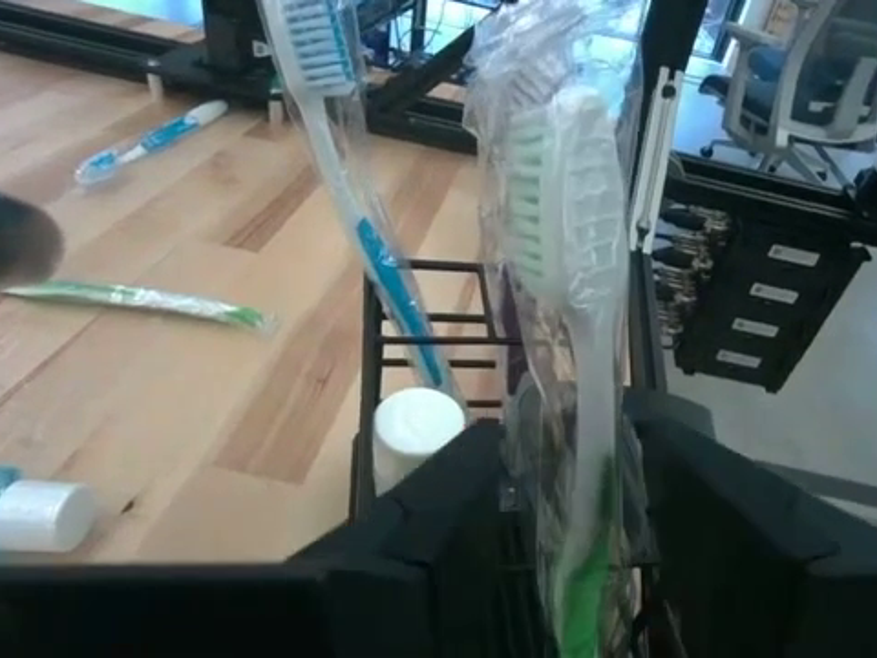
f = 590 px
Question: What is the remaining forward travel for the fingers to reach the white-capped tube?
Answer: Still 3.0 cm.

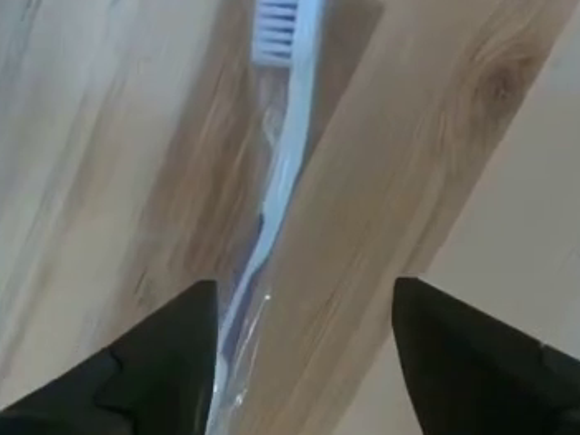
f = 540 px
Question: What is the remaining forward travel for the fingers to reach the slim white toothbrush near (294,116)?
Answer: Still 3.5 cm.

